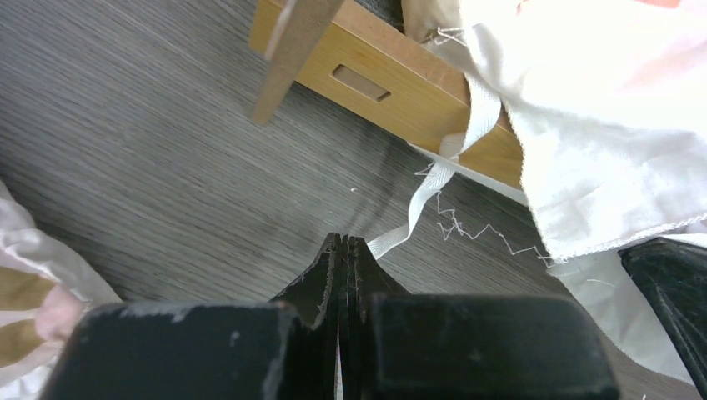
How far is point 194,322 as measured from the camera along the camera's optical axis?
3.3 cm

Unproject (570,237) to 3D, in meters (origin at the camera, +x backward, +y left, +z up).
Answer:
(-0.118, -0.072, -0.012)

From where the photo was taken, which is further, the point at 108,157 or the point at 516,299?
the point at 108,157

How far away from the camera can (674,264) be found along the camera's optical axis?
110 millimetres

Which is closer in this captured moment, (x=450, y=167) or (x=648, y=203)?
(x=648, y=203)

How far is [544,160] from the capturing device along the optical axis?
0.381 feet

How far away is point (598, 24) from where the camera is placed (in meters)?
0.109

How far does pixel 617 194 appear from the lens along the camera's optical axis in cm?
11.2

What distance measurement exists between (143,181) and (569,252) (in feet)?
0.592

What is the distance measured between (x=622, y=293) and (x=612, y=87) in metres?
0.107

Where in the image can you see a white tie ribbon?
(433,179)

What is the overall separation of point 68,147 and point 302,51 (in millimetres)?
127

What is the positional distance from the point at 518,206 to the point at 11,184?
28.4 centimetres

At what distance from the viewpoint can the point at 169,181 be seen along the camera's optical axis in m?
0.174

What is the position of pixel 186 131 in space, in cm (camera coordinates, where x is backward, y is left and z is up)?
(-17.7, 8.3, 3.4)

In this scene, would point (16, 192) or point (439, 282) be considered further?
point (439, 282)

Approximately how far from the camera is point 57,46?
0.520ft

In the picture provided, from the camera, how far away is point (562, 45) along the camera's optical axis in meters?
0.108
